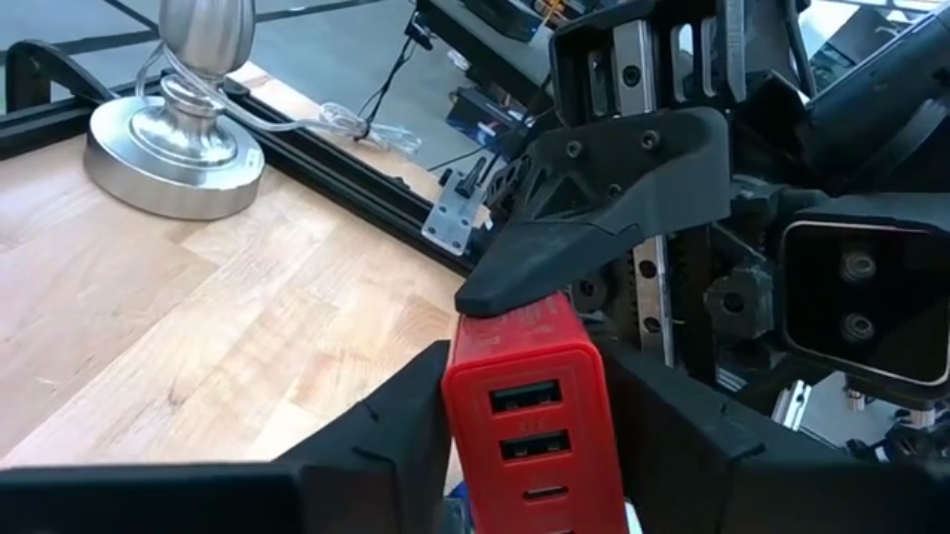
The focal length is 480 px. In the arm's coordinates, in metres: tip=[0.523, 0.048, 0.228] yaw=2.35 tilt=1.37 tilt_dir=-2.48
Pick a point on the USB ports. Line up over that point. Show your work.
USB ports: pixel (523, 398)
Spot straight below the gripper: (523, 356)
Offset right in the image: about -0.008 m
Offset up in the image: about -0.024 m
Image right, in the arm's axes = (cos(yaw), sin(yaw)) = (cos(2.35), sin(2.35)) = (-0.703, 0.711)
Image up, in the arm's axes = (-sin(yaw), cos(yaw)) = (-0.711, -0.703)
Move = offset right * image right + offset up * image up = -0.008 * (-0.703, 0.711) + (-0.024) * (-0.711, -0.703) = (0.023, 0.011) m
Goal = tip + move = (0.523, 0.048) + (0.023, 0.011) = (0.546, 0.059) m
Length of the move = sqrt(0.023^2 + 0.011^2) = 0.025 m
Lined up before moving (within 0.02 m)? 0.025 >= 0.02, so no
